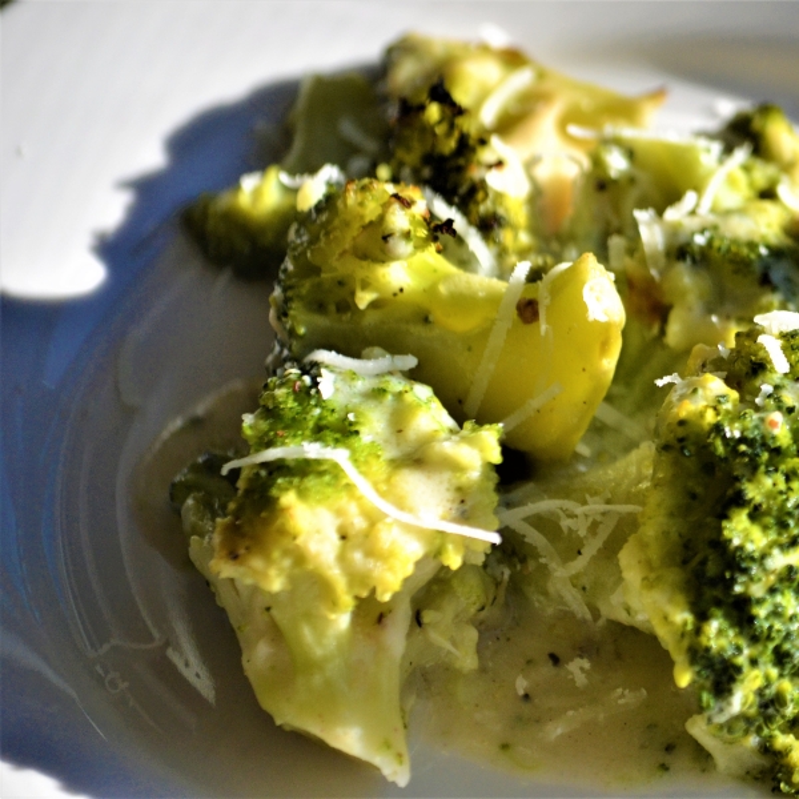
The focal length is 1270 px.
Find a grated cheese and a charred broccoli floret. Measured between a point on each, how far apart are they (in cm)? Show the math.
Grated cheese: pixel (361, 485), depth ≈ 15.3 cm
Charred broccoli floret: pixel (349, 549), depth ≈ 15.2 cm
Gap in the image plane ≈ 0.8 cm
Depth gap = 15.3 - 15.2 = 0.1 cm
Total distance = √(gap in the image plane² + depth gap²) = √(0.8² + 0.1²) = 0.8 cm
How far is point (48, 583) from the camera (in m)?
0.177
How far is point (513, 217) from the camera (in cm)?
19.9
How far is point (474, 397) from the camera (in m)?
0.172
